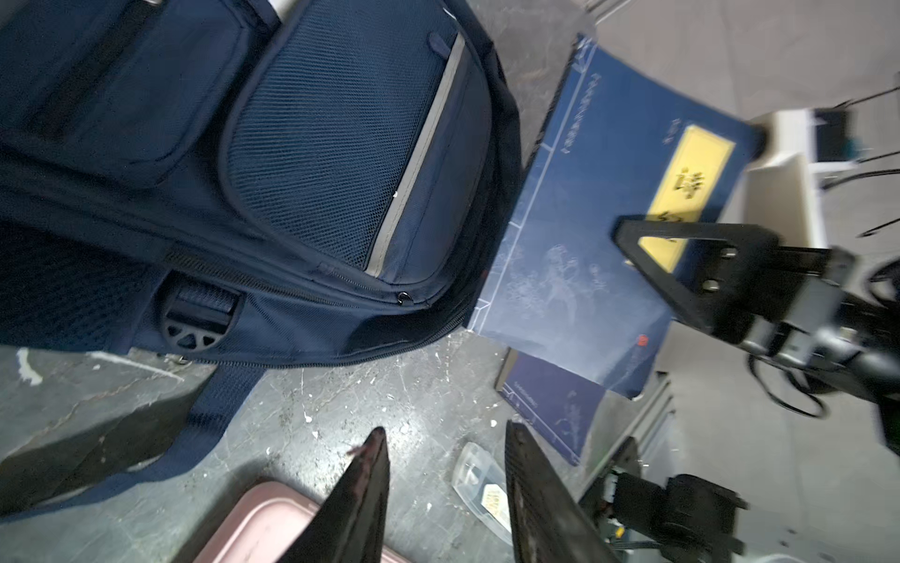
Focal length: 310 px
**Question:** After turning the image a quarter turn counterclockwise, would the yellow label near (701,155) sit below or above the navy strap near (229,385)?
**Answer:** above

**Question:** If you push the yellow label near (701,155) sideways from its right side, as seen from the camera, does it move toward the gripper or away from the gripper?
**Answer:** toward the gripper

